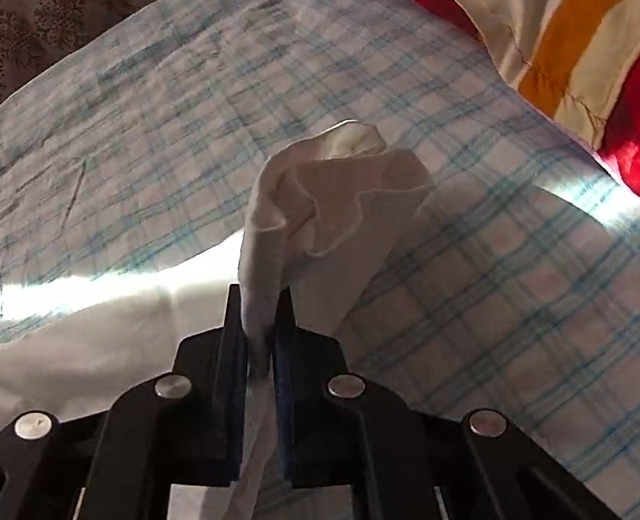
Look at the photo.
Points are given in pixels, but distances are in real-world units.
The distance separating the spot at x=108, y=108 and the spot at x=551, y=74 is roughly 40 centimetres.
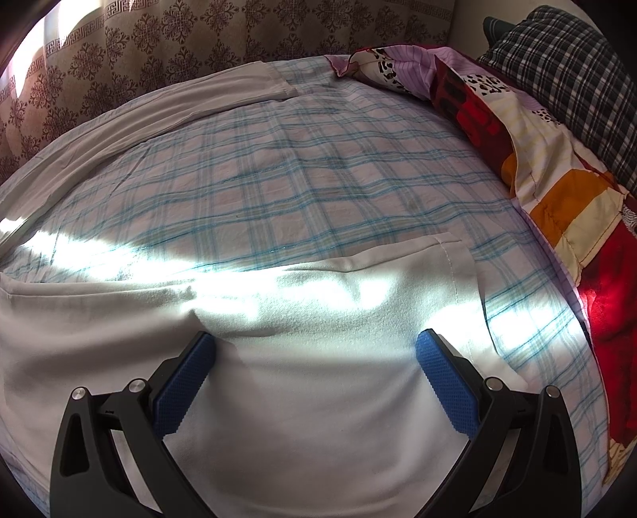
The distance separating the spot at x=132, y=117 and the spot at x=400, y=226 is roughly 40 centimetres.
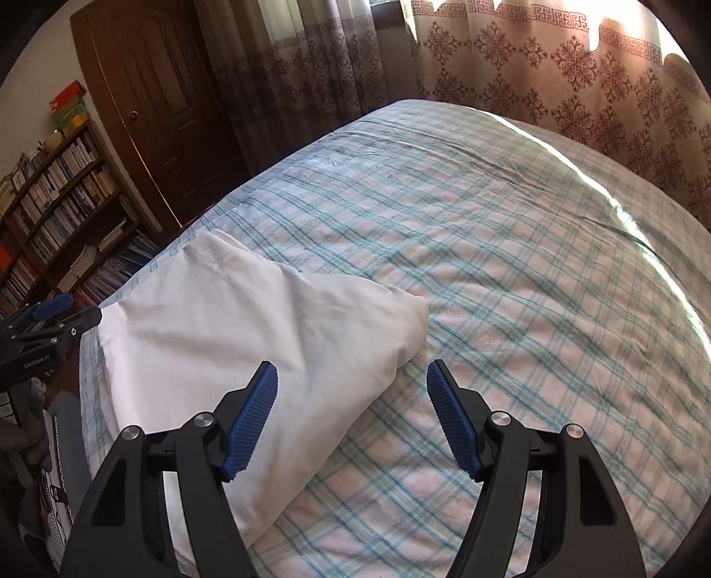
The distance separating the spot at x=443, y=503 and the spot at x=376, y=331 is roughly 12 centimetres.
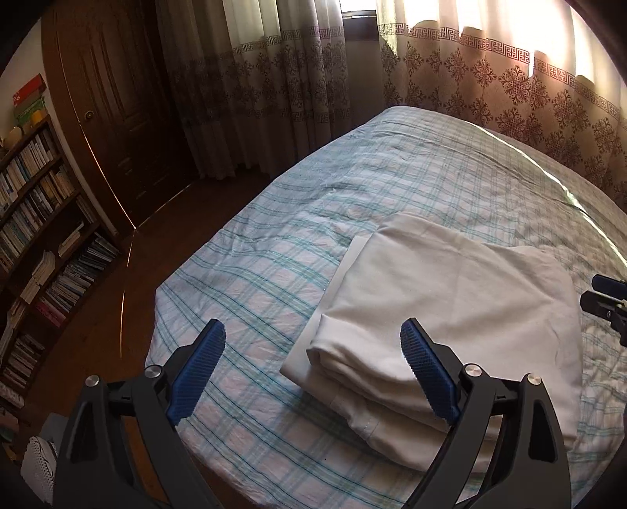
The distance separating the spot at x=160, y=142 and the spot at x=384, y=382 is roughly 184 centimetres.
